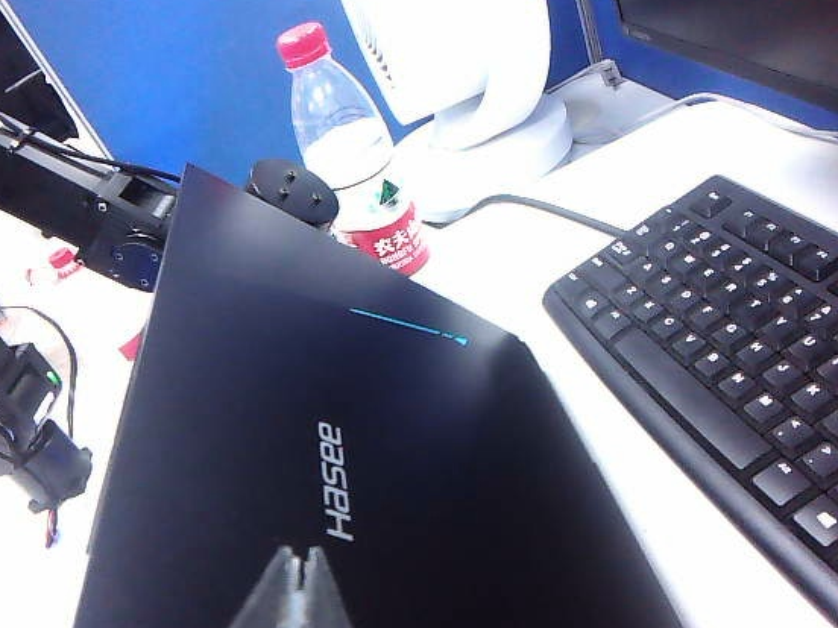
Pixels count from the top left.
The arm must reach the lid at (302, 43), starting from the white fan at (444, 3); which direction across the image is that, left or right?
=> left
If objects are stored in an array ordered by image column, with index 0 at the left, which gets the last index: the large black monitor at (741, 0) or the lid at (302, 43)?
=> the large black monitor
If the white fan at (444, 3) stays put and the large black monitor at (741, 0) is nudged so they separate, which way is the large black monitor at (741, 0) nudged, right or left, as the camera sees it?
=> right
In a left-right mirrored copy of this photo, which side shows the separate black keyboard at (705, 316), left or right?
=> left
